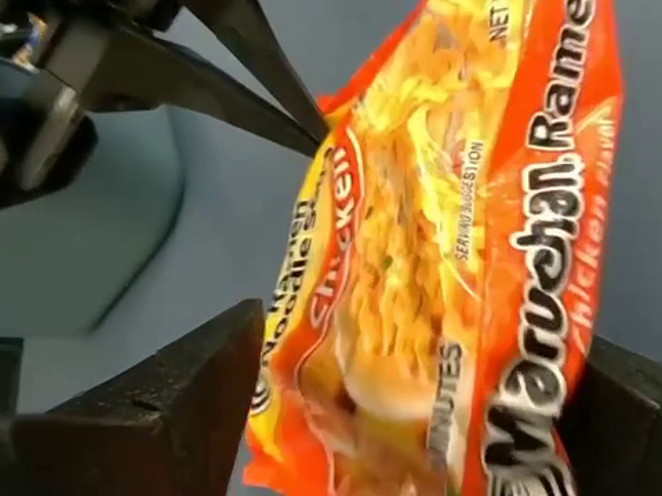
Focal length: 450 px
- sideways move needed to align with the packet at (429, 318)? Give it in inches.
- 0.2in to the right.
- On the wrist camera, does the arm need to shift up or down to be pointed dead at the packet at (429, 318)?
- Up.
